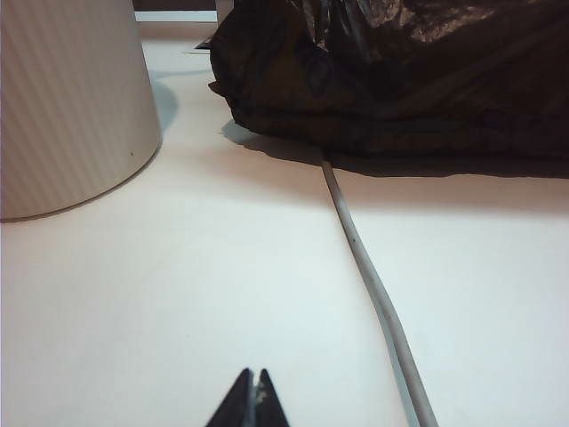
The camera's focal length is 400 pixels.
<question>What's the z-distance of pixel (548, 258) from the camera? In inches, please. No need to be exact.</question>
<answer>Roughly 10 inches.</answer>
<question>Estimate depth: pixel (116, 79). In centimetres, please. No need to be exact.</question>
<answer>Roughly 31 centimetres.</answer>
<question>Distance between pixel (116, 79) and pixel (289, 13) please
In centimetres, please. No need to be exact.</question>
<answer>Roughly 14 centimetres.</answer>
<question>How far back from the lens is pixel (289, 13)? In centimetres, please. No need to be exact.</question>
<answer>Roughly 28 centimetres.</answer>
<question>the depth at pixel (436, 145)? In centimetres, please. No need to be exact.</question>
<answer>Roughly 30 centimetres.</answer>
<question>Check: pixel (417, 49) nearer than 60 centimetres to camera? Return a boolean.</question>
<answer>True</answer>
